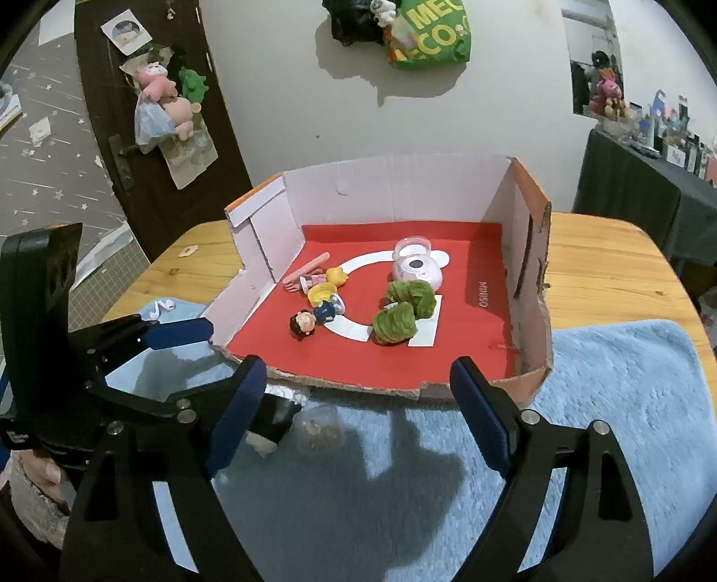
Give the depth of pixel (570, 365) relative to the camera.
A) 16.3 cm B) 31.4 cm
A
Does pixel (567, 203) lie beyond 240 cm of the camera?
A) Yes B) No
B
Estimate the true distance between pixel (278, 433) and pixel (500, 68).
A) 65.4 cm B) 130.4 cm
B
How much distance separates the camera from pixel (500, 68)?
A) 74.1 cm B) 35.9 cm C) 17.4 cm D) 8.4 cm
A
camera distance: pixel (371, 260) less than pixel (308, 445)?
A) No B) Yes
A
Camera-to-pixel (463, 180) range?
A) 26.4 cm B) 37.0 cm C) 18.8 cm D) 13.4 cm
A
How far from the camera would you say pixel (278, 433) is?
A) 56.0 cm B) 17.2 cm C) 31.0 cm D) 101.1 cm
B
